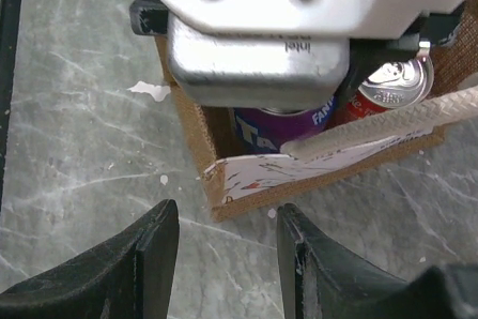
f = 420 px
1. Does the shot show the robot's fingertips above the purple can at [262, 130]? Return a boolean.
False.
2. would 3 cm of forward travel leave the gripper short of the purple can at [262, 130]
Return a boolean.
True
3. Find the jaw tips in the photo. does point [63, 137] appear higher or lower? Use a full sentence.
In the photo, point [63, 137] appears higher than the jaw tips.
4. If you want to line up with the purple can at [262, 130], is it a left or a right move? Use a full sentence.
For alignment with the purple can at [262, 130], the direction of travel is right.
